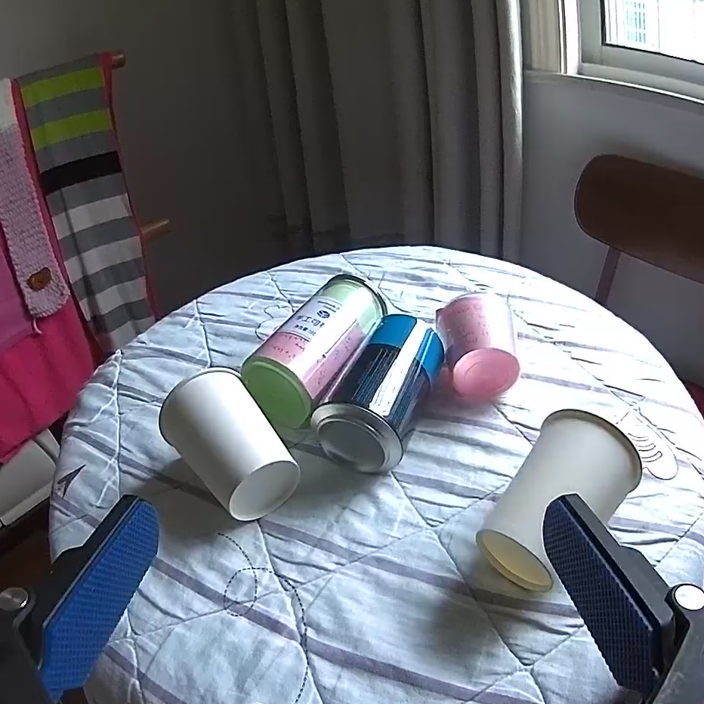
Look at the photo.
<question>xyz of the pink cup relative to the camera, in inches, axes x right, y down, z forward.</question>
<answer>(3.9, -0.6, 13.3)</answer>
